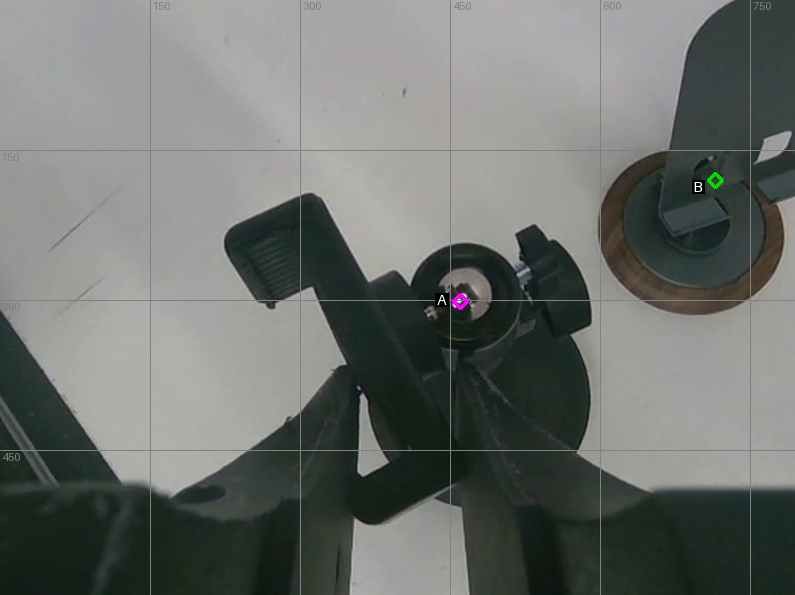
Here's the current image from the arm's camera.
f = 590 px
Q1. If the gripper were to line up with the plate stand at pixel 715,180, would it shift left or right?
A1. right

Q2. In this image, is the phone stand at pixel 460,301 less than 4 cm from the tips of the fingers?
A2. yes

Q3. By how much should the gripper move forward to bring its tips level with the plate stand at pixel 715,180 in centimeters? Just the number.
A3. 12.0

